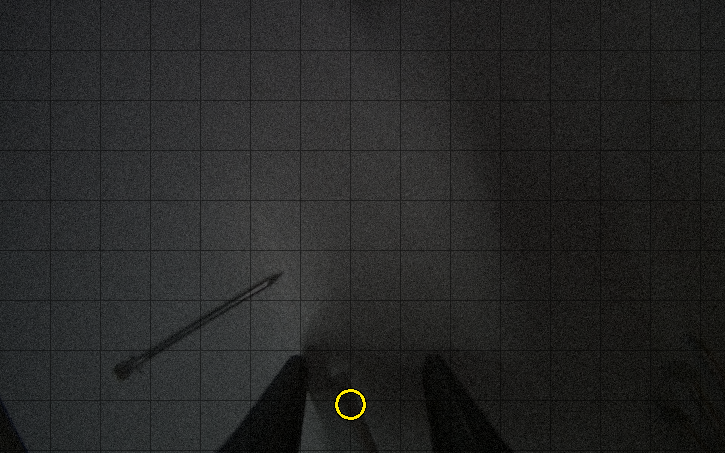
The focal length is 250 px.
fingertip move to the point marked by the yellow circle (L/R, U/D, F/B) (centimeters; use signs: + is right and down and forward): -0.5, 0.8, -0.7
